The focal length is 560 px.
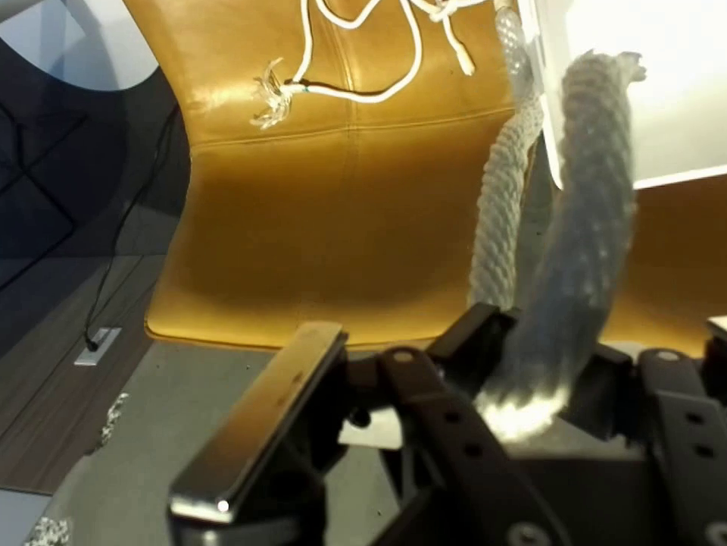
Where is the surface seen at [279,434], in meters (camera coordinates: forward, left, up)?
(0.099, 0.015, -0.028)

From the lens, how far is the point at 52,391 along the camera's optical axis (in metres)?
1.665

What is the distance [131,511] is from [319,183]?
384 mm

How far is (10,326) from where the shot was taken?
1.979 meters

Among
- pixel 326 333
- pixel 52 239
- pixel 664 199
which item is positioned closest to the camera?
pixel 326 333

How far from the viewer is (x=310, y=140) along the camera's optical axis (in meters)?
0.659

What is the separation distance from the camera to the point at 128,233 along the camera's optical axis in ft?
6.780

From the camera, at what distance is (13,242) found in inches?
89.57

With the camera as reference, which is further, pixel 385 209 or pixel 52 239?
pixel 52 239

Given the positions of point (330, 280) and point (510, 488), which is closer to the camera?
point (510, 488)

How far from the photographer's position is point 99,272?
6.877 ft

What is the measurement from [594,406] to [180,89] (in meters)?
0.654

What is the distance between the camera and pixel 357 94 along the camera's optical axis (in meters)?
0.623

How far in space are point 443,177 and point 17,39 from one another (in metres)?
1.574

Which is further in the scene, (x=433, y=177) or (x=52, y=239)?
(x=52, y=239)

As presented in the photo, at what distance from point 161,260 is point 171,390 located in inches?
58.57

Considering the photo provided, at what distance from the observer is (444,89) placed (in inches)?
23.10

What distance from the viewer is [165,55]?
0.650 metres

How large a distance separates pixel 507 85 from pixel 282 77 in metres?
0.252

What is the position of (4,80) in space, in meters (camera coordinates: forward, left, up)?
(1.742, 1.076, 0.578)

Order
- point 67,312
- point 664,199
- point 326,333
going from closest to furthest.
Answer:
point 326,333 → point 664,199 → point 67,312

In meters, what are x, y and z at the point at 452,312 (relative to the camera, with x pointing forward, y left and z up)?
(0.457, -0.074, -0.033)

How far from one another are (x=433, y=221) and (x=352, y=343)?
143 mm
